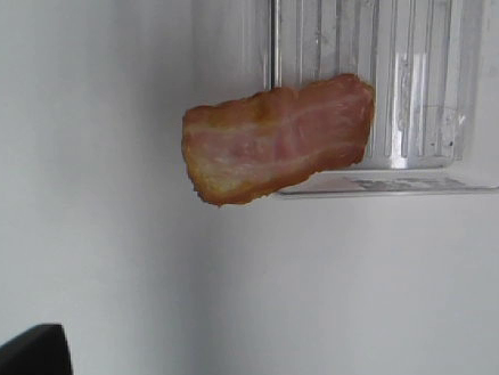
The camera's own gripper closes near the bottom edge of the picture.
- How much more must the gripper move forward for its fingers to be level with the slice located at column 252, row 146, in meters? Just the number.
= 0.131
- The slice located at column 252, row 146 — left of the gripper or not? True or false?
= true
